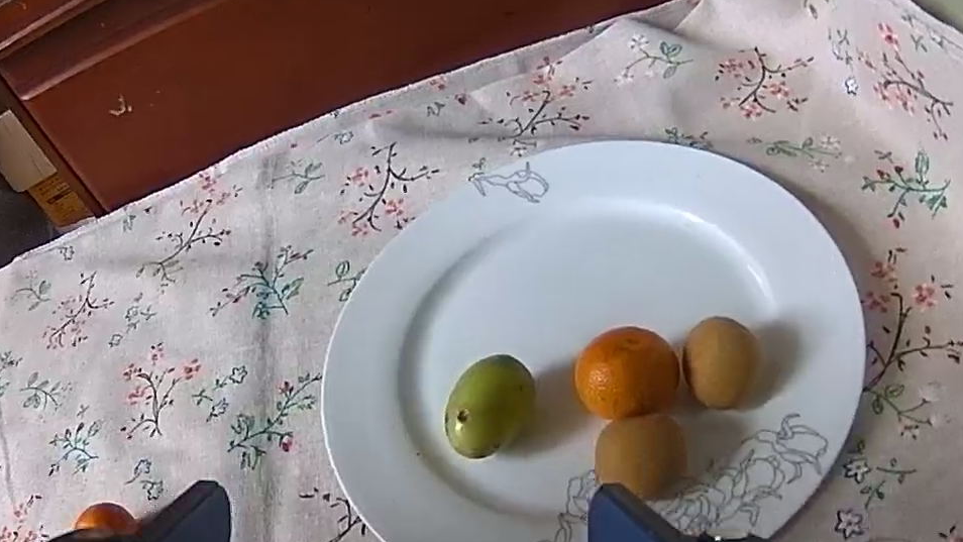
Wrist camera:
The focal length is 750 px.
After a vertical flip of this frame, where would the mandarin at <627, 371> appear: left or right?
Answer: Right
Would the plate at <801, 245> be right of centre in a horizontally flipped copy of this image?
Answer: No
